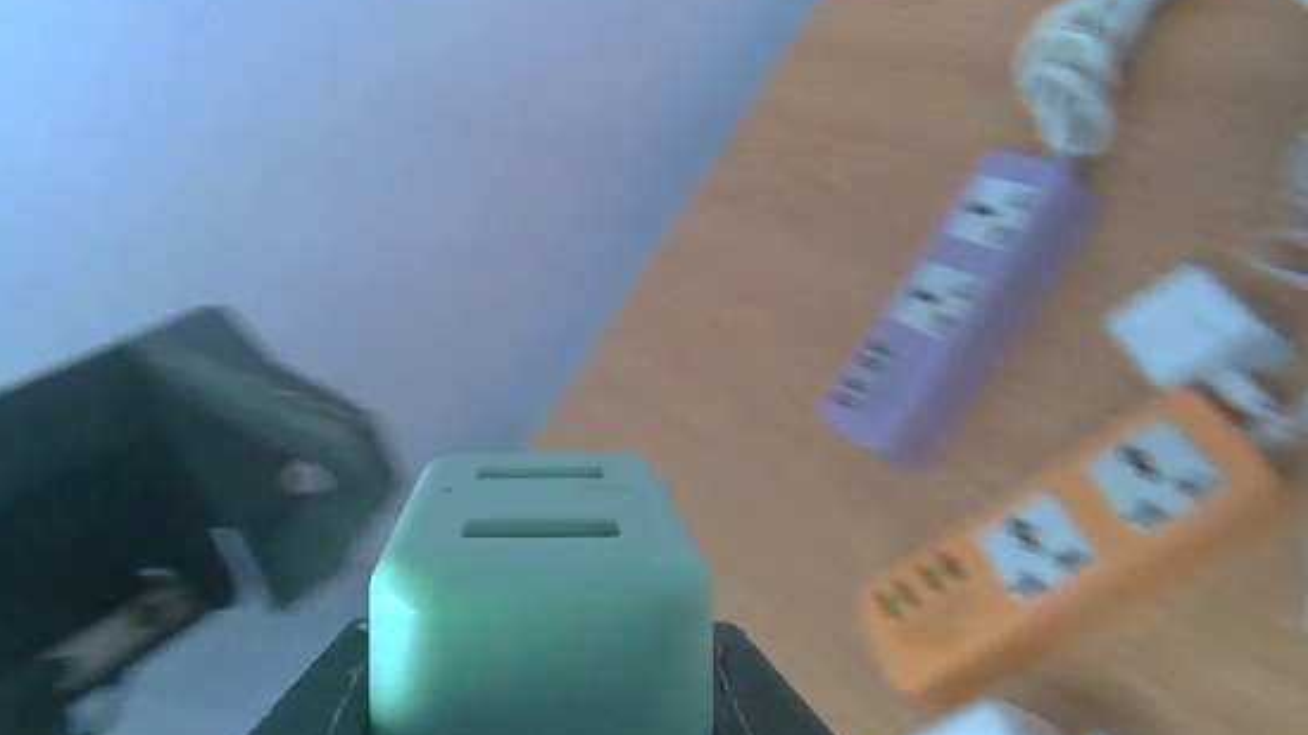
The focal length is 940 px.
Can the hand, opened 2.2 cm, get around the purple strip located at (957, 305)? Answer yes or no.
No
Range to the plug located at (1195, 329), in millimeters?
351 mm
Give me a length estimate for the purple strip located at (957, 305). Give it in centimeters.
16.0 cm
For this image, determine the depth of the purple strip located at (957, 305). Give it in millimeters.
434 mm
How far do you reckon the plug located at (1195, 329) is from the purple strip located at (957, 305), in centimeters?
10.0 cm
